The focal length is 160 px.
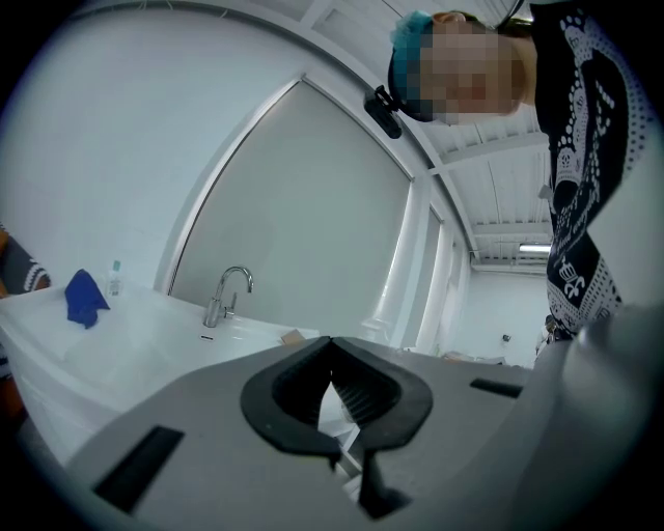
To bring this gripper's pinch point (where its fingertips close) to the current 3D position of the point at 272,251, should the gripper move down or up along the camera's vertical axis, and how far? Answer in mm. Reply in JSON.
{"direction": "up", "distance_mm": 115}

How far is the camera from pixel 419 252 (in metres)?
1.487

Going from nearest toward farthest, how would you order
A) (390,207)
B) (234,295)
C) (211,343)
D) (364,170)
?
(211,343)
(234,295)
(364,170)
(390,207)

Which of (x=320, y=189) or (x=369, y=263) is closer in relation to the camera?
(x=320, y=189)

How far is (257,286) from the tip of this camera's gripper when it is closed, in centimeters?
81.1

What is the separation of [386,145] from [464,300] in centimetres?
350.2

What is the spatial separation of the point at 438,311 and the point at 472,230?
185.4 centimetres

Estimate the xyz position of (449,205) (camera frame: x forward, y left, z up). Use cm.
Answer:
(204.5, -190.5, 90.2)

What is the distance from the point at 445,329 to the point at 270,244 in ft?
10.415

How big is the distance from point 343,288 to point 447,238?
6.996ft

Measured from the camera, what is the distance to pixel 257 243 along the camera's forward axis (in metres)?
0.800

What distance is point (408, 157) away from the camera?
1.443 m

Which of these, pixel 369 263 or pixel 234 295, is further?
pixel 369 263

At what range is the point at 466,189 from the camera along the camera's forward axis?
1.785 metres

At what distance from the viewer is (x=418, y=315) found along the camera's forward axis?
1.901 m

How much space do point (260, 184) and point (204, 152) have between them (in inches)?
13.52

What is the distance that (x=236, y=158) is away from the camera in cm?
69.5

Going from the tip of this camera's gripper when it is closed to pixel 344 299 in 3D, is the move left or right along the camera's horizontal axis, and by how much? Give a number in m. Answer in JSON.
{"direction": "right", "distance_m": 0.108}

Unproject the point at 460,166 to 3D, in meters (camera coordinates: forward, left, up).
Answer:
(1.338, -1.526, 1.128)

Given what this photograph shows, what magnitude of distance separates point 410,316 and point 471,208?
2.216m

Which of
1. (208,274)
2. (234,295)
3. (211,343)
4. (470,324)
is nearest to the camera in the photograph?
(211,343)

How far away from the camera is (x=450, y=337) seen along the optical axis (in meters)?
2.443

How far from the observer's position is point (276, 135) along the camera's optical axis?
80.6cm

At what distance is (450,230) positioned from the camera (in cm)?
214.6

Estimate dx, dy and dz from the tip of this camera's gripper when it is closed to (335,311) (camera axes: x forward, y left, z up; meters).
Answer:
(1.019, -0.035, -0.313)

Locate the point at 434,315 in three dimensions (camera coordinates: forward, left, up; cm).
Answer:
(192.0, -148.6, -76.1)
